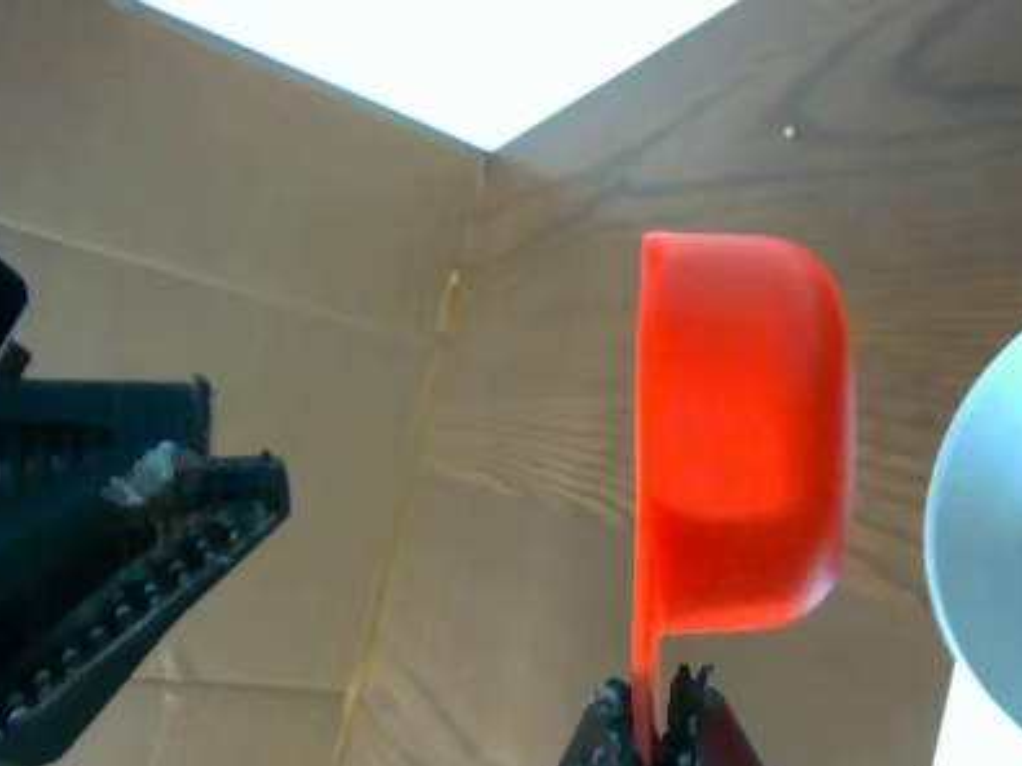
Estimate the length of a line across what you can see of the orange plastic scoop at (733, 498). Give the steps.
Physical span ~ 2.4 cm
Endpoints: (637, 497), (846, 501)
Span in pixels = sqrt((846 - 637)**2 + (501 - 497)**2) = 209 px
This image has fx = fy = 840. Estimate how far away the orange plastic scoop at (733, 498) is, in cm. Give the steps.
Depth = focal length * physical span / span in pixels = 840 * 2.4 / 209 = 9.6 cm
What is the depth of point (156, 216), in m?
0.756
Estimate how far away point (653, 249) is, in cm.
10.7
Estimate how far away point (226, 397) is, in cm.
80.5
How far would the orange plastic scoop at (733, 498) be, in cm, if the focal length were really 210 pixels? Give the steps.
Depth = focal length * physical span / span in pixels = 210 * 2.4 / 209 = 2.4 cm
